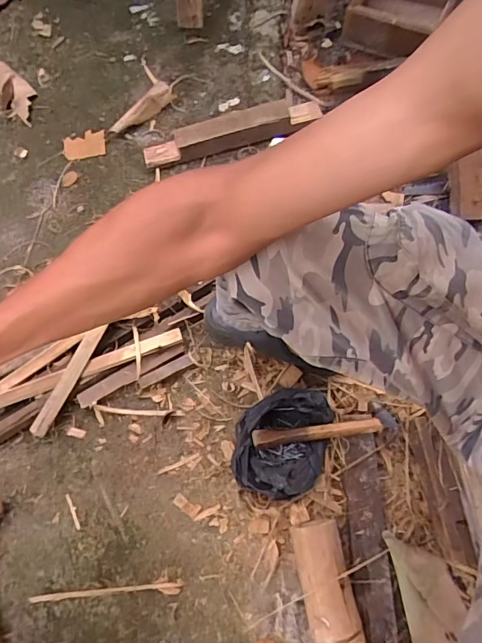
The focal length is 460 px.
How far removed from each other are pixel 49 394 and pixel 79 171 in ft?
1.717

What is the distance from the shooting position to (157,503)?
2.592ft

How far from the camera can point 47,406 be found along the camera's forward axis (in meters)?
0.821

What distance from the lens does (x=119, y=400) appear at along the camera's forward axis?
86.0 cm

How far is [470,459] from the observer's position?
0.507 metres

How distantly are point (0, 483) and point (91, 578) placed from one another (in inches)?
9.45

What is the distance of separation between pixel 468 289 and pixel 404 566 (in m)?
0.521

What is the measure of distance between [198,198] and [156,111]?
0.879 meters

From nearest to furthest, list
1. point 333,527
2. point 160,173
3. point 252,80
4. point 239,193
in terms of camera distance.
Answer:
point 239,193, point 333,527, point 160,173, point 252,80

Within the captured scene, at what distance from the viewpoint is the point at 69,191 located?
1.032m

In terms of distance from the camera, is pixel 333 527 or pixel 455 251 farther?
pixel 333 527

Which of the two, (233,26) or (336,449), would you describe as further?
(233,26)

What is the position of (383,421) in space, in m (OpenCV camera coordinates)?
(0.246, 0.174, 0.788)

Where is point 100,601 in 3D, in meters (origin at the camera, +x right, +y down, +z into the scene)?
(-0.231, 0.459, 0.746)

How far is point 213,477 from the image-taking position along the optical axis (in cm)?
80.1

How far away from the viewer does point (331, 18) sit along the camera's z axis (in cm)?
127.1

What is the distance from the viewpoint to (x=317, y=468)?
0.742 metres

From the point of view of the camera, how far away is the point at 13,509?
0.806m

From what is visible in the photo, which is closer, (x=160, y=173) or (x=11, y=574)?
(x=11, y=574)

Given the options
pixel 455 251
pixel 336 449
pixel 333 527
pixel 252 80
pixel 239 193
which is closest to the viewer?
pixel 239 193

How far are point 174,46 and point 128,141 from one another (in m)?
0.327

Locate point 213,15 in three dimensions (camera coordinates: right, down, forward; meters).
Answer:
(-0.074, -0.830, 1.233)

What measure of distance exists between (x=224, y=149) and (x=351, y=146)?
82.1cm
